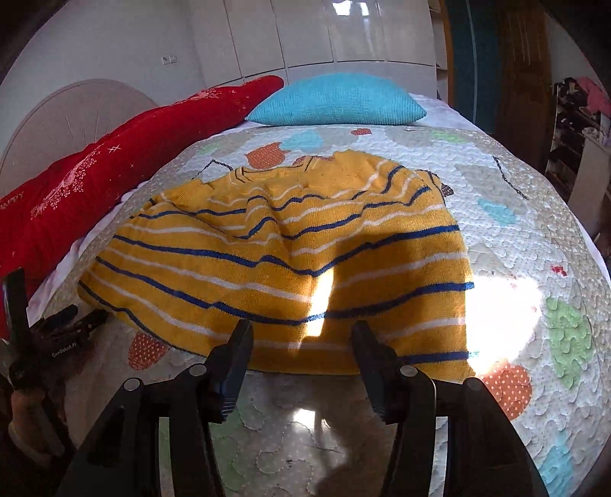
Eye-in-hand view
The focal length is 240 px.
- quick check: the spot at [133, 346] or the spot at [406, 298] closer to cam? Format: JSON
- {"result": "spot at [406, 298]"}
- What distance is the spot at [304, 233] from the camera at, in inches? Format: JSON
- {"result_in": 7.5}
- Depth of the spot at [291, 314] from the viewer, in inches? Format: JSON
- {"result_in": 5.9}
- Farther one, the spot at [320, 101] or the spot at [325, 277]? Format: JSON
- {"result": "spot at [320, 101]"}
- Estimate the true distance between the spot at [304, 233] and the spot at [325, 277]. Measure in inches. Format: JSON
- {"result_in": 2.0}
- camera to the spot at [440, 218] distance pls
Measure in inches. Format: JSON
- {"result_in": 5.7}
